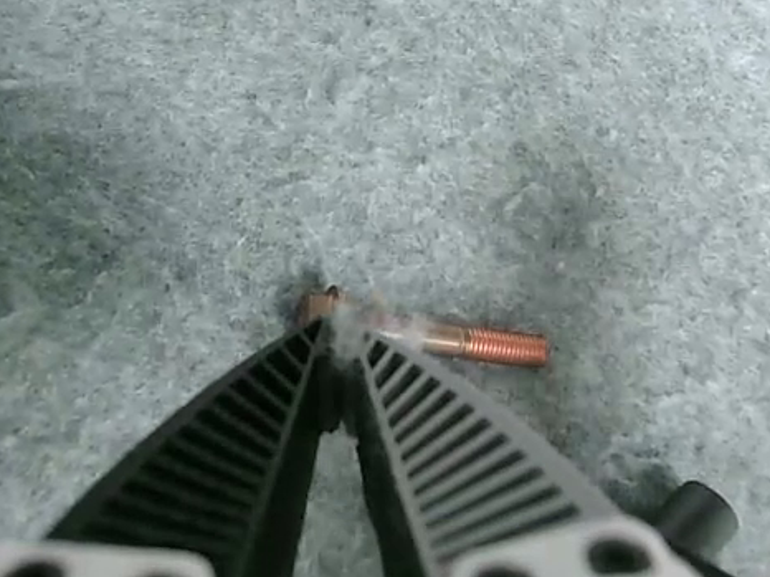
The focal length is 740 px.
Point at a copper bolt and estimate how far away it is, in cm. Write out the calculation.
Pixel: (521, 349)
Edge pixels: (302, 302), (546, 356)
Size in pixels = √((546 − 302)² + (356 − 302)²) = 250 px
Physical size ≈ 7.2 cm
Distance from the camera = focal length × physical size ÷ size in pixels = 740 × 7.2 ÷ 250 = 21.3 cm
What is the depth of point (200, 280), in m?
0.199
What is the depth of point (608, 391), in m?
0.223
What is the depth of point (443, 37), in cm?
25.4
